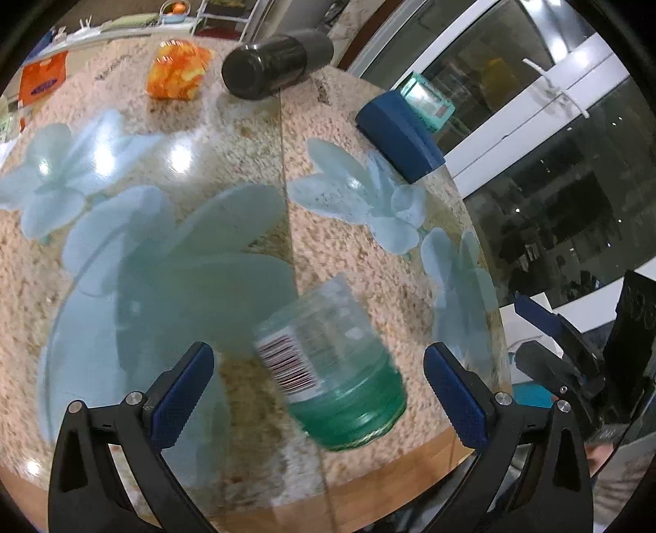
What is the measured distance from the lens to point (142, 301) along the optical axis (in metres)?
0.122

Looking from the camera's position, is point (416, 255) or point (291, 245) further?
point (416, 255)

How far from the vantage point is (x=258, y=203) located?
18.4 centimetres

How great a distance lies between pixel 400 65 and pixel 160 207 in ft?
5.464

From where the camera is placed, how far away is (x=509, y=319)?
0.427m

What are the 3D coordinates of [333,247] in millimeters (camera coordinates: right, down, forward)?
(9, -21, 203)

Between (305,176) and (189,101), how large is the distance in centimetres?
15.4

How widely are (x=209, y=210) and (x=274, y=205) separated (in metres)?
0.051

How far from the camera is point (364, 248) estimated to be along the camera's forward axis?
21.9cm

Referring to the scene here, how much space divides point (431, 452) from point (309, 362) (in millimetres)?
181

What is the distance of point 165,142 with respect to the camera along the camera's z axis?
0.162 m

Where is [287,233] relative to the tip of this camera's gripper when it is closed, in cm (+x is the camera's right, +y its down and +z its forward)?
(-2.6, -6.5, 5.6)

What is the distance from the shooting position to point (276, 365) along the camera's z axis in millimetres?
105

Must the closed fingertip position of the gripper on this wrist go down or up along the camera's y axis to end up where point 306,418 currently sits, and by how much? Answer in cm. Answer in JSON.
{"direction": "down", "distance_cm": 3.2}

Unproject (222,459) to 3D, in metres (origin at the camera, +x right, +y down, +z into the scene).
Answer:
(-0.059, 0.110, 0.109)

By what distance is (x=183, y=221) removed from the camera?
0.495 feet

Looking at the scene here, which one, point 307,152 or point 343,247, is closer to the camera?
point 343,247

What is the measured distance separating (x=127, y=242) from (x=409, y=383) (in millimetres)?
239

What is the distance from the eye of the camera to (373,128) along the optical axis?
10.70 inches

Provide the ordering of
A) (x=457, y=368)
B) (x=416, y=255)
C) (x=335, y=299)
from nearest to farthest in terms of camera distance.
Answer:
(x=457, y=368), (x=335, y=299), (x=416, y=255)

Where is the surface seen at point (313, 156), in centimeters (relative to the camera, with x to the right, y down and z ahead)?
(-1.0, -11.8, 23.4)

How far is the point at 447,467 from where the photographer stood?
0.175 meters

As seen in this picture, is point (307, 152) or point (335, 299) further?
point (307, 152)

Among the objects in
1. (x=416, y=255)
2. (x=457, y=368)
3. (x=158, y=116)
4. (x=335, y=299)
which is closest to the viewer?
(x=457, y=368)

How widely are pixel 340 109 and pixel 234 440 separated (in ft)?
1.264

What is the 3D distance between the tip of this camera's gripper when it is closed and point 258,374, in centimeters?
4.9

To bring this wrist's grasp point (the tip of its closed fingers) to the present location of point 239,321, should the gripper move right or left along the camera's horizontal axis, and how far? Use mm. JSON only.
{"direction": "left", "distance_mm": 51}
